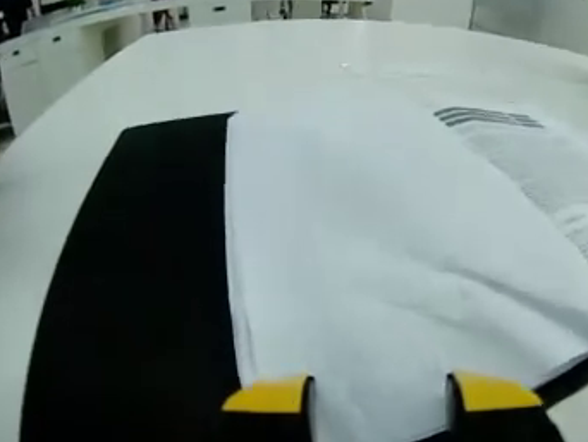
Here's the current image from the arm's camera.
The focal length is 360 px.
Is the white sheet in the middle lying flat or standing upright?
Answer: Lying flat
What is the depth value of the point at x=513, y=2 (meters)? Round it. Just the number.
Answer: 2.38
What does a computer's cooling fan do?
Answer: It moves air to carry heat away from parts such as the processor.
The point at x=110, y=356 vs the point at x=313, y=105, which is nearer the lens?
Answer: point at x=110, y=356
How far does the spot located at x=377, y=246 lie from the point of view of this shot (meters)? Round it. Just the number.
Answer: 0.18
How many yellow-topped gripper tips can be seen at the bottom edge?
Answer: There are two yellow-topped gripper tips.
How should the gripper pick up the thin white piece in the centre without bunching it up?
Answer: Pinch it gently near an edge or corner and lift slowly, keeping it spread out.
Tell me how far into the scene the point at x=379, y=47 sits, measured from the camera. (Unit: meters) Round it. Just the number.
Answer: 0.60
